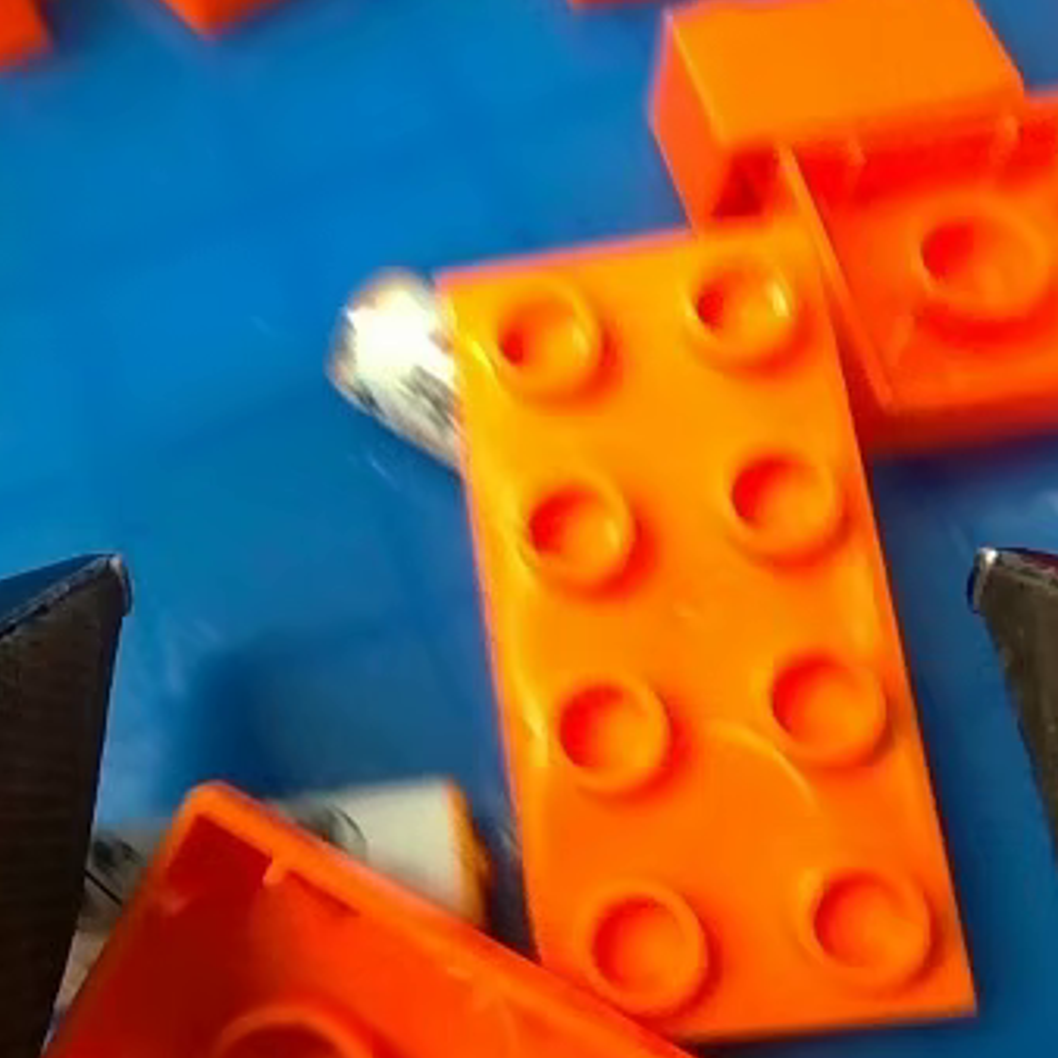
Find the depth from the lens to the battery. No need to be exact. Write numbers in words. Twelve centimetres.
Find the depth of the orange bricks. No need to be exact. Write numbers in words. Nine centimetres.
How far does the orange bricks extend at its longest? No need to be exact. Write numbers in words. Six centimetres.
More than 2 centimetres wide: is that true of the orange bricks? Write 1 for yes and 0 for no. 1
